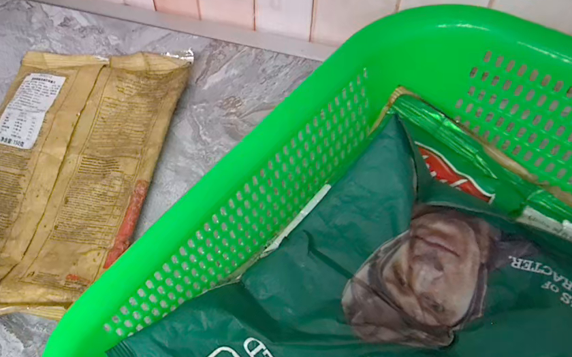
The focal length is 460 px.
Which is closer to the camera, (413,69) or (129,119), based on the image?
(413,69)

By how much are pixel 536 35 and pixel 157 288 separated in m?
0.27

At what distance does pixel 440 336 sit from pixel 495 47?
0.17 metres

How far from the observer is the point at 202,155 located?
0.43 metres

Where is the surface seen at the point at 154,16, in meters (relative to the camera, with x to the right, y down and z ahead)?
(-0.162, -0.179, 0.559)

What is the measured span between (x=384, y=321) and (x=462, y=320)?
4.0 cm

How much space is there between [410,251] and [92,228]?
0.26 meters

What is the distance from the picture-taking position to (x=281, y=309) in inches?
11.48

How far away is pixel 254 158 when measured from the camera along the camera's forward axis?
301 millimetres

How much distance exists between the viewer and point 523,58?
1.101 feet

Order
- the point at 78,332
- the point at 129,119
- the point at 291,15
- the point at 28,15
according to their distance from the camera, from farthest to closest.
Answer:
the point at 28,15 → the point at 291,15 → the point at 129,119 → the point at 78,332

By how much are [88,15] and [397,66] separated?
1.330 ft

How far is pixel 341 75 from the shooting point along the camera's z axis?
1.095 ft

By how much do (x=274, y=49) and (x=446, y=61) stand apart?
199mm

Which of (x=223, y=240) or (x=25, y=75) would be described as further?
(x=25, y=75)

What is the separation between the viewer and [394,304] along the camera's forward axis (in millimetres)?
290

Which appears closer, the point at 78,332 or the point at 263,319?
the point at 78,332

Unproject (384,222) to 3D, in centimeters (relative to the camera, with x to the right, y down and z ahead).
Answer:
(5.6, 2.7, 30.3)

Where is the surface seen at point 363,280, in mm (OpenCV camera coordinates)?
(45, 61, 298)

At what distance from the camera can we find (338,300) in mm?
295

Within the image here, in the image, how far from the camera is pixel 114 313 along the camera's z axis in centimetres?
24.9

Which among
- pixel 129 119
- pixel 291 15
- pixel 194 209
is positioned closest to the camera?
pixel 194 209

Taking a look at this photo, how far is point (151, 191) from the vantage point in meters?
0.41
